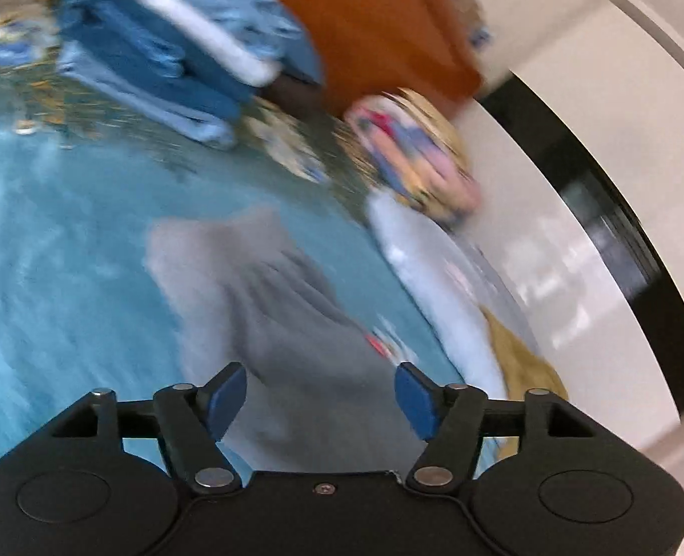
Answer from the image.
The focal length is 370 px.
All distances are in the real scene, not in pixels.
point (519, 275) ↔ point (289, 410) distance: 1.76 m
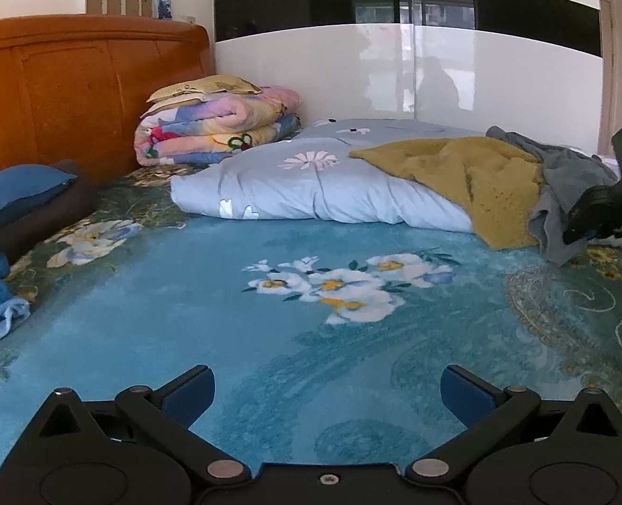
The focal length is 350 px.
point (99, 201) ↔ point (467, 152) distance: 0.81 m
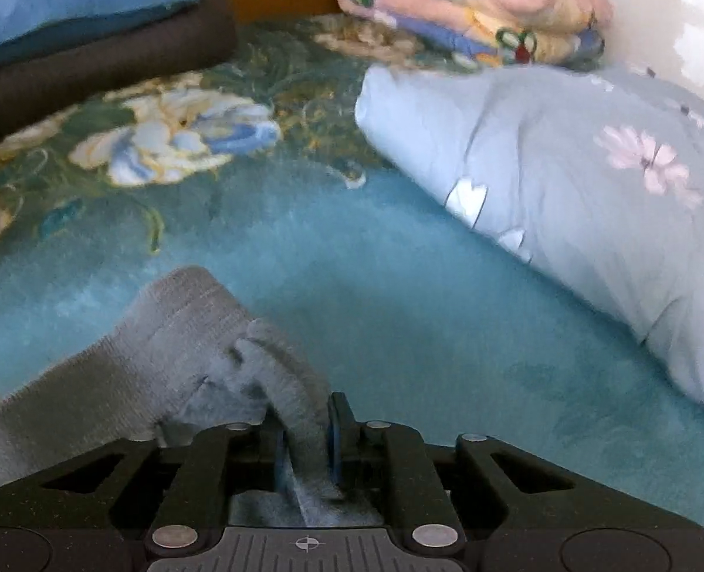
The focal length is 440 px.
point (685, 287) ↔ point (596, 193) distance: 0.08 m
